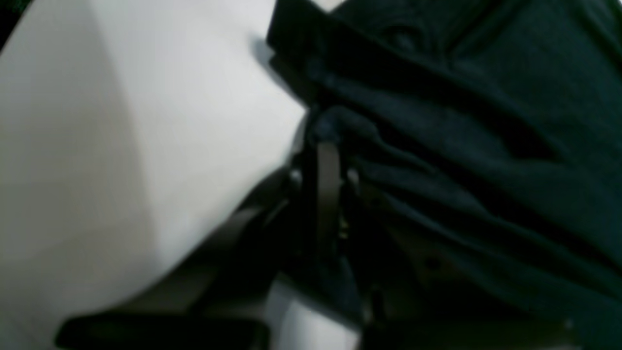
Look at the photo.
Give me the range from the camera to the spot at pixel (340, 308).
11.6 centimetres
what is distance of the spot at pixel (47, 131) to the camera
11.4 centimetres
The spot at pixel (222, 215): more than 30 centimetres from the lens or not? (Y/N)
N
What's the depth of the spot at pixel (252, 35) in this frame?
13.0 centimetres
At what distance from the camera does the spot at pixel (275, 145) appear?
12.7 centimetres
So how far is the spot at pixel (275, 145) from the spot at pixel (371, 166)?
4.8 centimetres
